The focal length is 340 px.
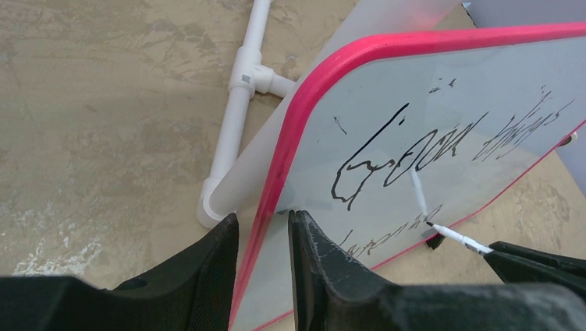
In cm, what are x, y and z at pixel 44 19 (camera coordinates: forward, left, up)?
(36.5, 27.9, 16.4)

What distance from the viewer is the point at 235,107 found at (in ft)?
1.302

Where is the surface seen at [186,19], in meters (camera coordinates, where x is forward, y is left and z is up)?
(0.446, 0.144, 0.198)

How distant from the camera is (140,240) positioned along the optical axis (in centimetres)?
31.7

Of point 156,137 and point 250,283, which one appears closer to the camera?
point 250,283

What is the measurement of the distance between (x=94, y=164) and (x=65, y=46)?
0.485 ft

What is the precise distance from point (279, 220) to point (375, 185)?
59 millimetres

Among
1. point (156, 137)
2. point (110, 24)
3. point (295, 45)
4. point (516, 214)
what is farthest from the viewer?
point (516, 214)

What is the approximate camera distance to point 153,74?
393 millimetres

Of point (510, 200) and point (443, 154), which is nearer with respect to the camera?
point (443, 154)

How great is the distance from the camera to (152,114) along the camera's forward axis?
373 millimetres

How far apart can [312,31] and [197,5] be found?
0.184 m

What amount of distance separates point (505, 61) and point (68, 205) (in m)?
0.348

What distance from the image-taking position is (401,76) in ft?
0.369

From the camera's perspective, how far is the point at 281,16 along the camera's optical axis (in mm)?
524

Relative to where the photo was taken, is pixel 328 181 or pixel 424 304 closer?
pixel 424 304

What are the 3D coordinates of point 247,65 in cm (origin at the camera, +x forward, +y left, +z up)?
(42.1, 5.7, 12.7)

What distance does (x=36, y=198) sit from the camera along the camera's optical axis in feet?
0.969

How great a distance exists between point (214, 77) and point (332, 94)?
35.6 cm

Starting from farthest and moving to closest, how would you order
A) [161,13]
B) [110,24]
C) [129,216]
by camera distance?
[161,13] → [110,24] → [129,216]

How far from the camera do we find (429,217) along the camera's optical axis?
0.321 metres

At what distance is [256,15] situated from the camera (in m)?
0.470

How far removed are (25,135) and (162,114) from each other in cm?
12.9
